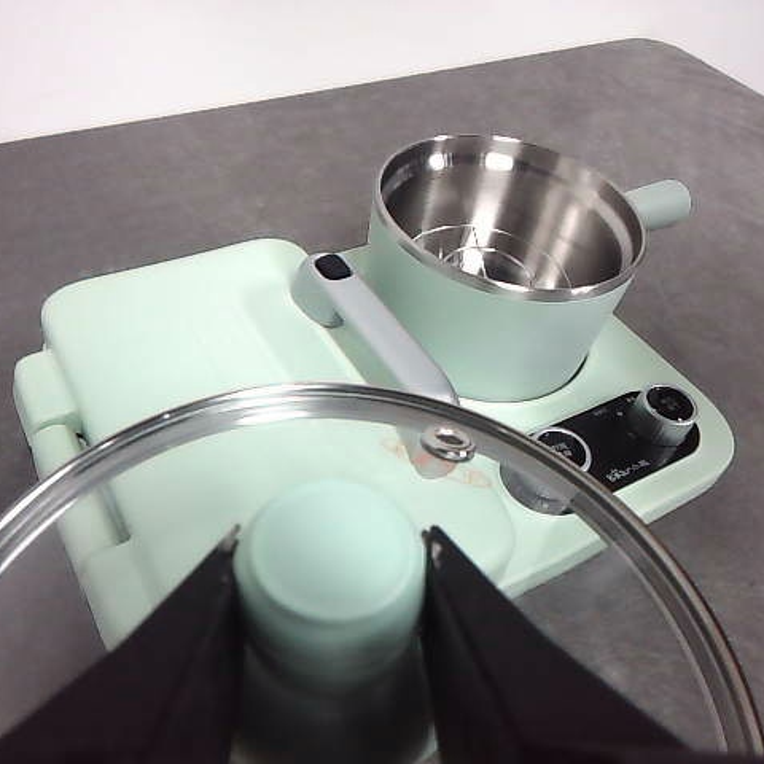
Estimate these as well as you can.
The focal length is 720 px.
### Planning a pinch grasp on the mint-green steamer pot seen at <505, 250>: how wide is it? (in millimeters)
141

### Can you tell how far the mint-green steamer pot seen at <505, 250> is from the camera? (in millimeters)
482

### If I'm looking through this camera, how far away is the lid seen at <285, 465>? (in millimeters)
186

